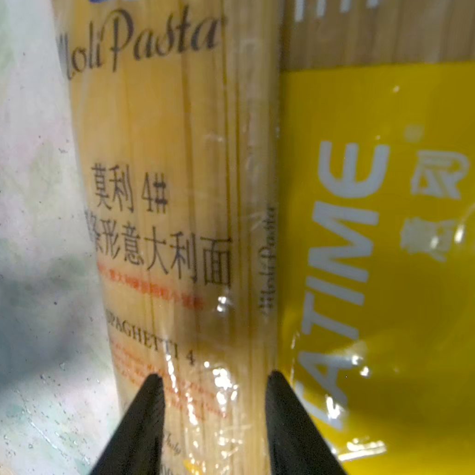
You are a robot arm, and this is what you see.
Q1. Someone named the side of the blue-ended packet at pixel (180, 208) that the yellow PASTATIME packet at pixel (455, 233) is on and got it right. Which side did they name, right or left?
A1. Right.

Q2. A stop to keep the yellow PASTATIME packet at pixel (455, 233) from being shoved away by the gripper should go on which side of the yellow PASTATIME packet at pixel (455, 233), left or right, in the camera's view?
A2. Right.

